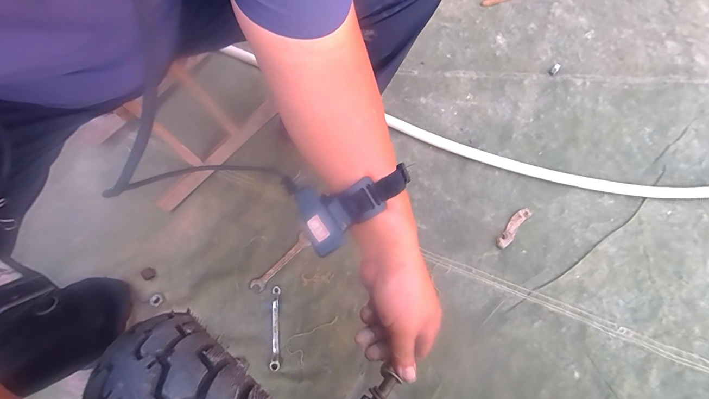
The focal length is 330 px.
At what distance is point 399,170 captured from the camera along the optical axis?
0.327 metres

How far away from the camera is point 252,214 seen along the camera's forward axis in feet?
2.167

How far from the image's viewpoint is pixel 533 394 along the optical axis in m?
0.553

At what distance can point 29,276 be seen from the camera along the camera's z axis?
187mm

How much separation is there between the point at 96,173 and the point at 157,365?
2.181 feet

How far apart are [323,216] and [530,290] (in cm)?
47.1

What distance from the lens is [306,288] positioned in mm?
617

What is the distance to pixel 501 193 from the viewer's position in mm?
661

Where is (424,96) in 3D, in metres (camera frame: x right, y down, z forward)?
(0.155, -0.227, 0.729)

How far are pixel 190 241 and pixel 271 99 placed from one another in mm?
335

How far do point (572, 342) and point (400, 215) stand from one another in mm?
483

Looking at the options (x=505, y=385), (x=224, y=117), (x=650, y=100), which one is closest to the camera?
(x=505, y=385)

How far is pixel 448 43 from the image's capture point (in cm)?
76.2

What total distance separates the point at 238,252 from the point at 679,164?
2.940ft

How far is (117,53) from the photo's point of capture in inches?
10.43

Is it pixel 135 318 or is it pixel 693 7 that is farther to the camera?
pixel 693 7

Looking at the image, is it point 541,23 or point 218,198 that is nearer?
point 218,198

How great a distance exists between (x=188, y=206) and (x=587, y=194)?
0.794 metres

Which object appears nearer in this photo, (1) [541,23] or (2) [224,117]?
(2) [224,117]

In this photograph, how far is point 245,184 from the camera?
673 millimetres

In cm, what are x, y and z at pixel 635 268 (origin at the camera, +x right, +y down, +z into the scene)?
(52.3, 12.8, 61.5)

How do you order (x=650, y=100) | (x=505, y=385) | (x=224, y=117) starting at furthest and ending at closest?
(x=650, y=100)
(x=224, y=117)
(x=505, y=385)

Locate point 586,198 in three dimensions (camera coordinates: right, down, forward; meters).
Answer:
(0.456, -0.002, 0.650)
